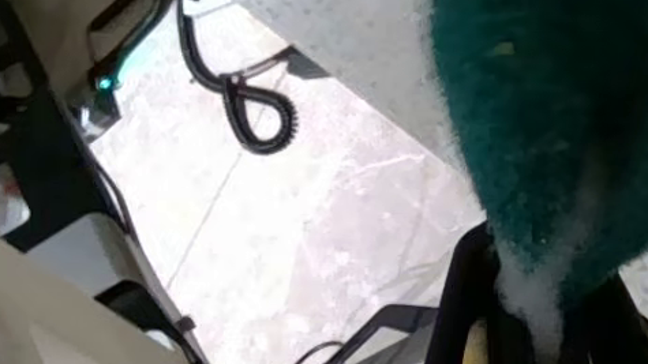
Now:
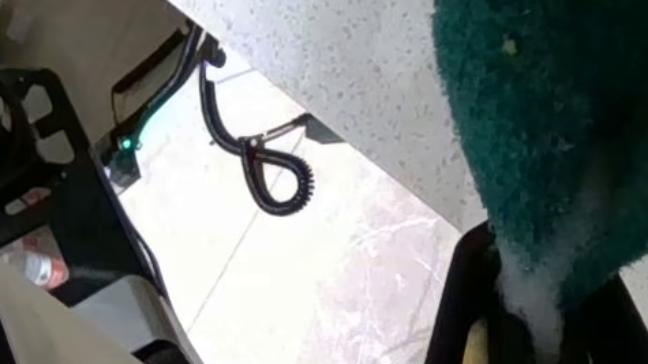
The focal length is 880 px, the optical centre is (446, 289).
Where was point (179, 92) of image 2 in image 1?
[157, 28]
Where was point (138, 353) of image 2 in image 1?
[101, 296]
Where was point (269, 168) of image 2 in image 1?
[251, 105]
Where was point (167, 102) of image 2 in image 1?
[144, 40]
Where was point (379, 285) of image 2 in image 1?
[367, 224]
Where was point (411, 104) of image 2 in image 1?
[378, 19]
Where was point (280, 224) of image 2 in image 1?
[264, 162]
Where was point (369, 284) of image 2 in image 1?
[356, 223]
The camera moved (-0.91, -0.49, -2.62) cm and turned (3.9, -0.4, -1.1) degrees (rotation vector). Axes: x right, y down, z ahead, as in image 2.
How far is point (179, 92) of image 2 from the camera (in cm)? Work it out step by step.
In image 1: (157, 28)
Lens distortion: small
Corrected for the turn = (157, 28) rotated by (-3.9, 0.4, 1.1) degrees = (173, 87)
Disparity in x = 173 - 179 = -6 px, too small to triangulate
Depth: about 192.2 cm
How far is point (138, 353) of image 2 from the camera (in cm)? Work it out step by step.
In image 1: (101, 296)
Lens distortion: small
Corrected for the turn = (101, 296) rotated by (-3.9, 0.4, 1.1) degrees = (107, 349)
Disparity in x = 107 - 138 = -31 px
Pixels from centre = 107 - 446 = -339 px
Depth = (focal length * move right - pixels from centre * move ahead) / disparity = (880 * (-0.91) - (-339) * (-2.62)) / (-31) = (-800.8 - 888.18) / (-31) = -1688.98 / (-31) = 54.5 cm
